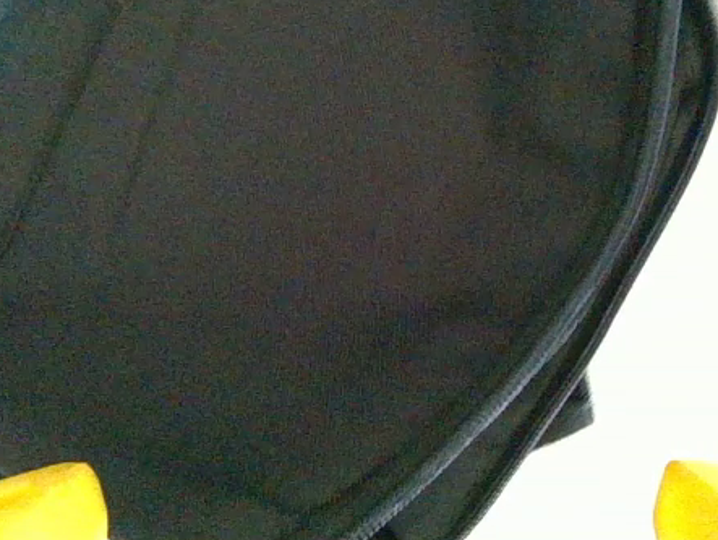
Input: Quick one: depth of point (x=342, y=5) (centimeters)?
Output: approx. 17.7 cm
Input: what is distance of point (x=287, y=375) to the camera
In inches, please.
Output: approx. 7.2 in
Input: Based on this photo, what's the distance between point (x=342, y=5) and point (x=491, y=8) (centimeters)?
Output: approx. 4.2 cm
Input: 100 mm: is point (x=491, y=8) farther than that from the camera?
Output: yes
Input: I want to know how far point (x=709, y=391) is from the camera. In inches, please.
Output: approx. 8.0 in
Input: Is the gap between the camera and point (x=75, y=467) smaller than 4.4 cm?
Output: no
